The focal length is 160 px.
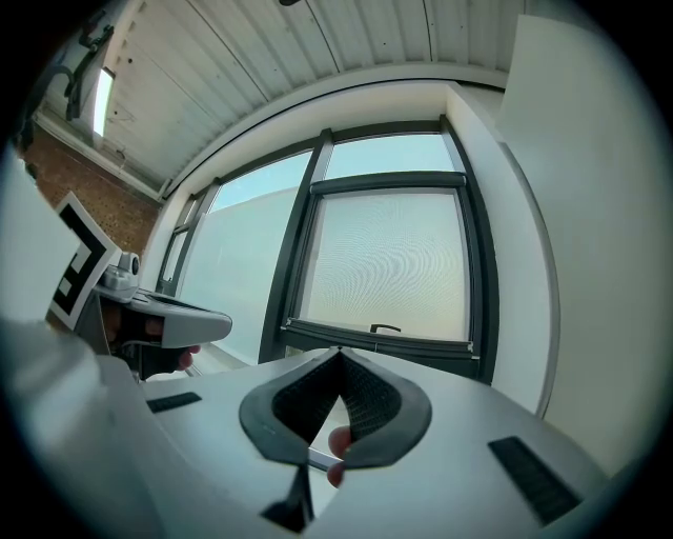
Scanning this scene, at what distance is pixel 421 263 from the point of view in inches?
26.29

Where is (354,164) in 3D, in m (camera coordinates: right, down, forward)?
(0.105, -0.738, 0.994)

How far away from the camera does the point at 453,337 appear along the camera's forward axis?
0.535 metres

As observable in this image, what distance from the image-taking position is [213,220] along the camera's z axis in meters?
1.402

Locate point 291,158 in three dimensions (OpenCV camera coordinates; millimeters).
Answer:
(-449, -1039, 1271)

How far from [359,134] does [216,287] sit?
169.7 cm

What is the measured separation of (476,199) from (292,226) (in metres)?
0.909

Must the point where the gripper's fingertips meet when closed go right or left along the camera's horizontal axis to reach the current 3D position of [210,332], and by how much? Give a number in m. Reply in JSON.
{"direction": "left", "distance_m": 0.097}

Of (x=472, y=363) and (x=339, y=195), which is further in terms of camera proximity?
(x=339, y=195)

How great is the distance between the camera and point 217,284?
3.546 feet

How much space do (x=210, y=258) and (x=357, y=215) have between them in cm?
134.1

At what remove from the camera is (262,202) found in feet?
3.780

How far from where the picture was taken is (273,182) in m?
1.226

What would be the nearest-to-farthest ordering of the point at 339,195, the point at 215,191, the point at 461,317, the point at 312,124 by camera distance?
the point at 461,317 → the point at 339,195 → the point at 312,124 → the point at 215,191

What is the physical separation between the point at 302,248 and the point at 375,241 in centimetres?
37.4

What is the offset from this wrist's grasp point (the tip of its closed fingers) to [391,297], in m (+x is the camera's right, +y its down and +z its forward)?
(0.232, 0.067, 0.560)

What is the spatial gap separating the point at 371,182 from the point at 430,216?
347mm

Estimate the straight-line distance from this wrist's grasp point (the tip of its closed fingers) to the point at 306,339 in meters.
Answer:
0.624

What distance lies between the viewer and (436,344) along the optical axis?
499mm

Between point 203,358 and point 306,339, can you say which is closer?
point 306,339

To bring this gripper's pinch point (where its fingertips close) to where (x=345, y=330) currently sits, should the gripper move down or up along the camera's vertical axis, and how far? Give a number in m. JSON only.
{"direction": "down", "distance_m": 0.197}

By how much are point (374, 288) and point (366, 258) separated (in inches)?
6.07

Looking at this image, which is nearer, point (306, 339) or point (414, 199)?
point (306, 339)

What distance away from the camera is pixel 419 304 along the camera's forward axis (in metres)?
0.623

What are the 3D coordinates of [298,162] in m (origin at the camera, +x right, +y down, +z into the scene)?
(-0.364, -0.932, 1.204)

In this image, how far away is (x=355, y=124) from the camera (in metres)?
1.017

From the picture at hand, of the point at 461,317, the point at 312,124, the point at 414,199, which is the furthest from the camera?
the point at 312,124
